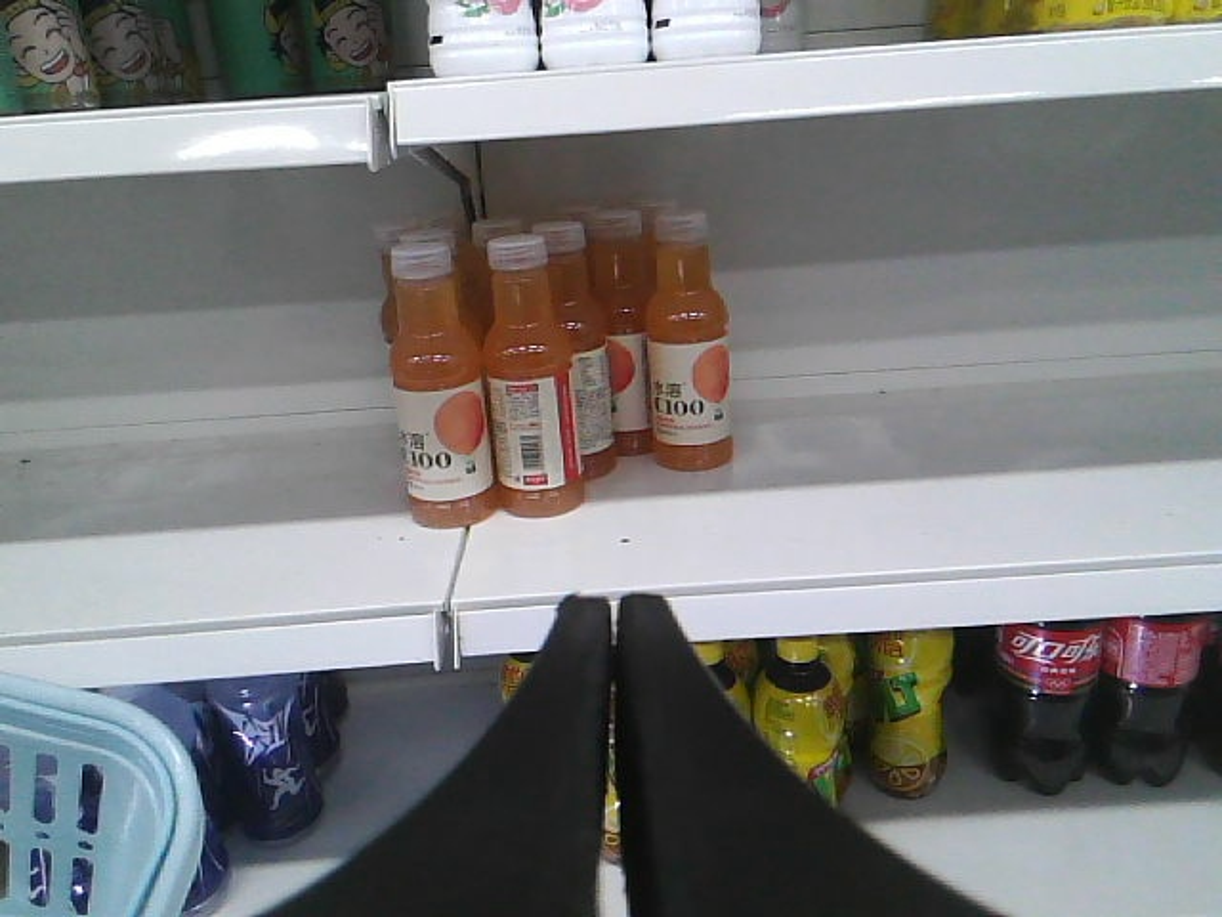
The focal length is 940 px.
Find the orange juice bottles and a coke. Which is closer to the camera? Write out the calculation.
Orange juice bottles: pixel (554, 365), depth ≈ 64.9 cm
Coke: pixel (1049, 671), depth ≈ 75.2 cm
Depths: 64.9 < 75.2
Closer: orange juice bottles
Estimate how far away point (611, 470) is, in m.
0.75
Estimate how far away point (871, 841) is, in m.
0.07
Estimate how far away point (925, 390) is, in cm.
87.6
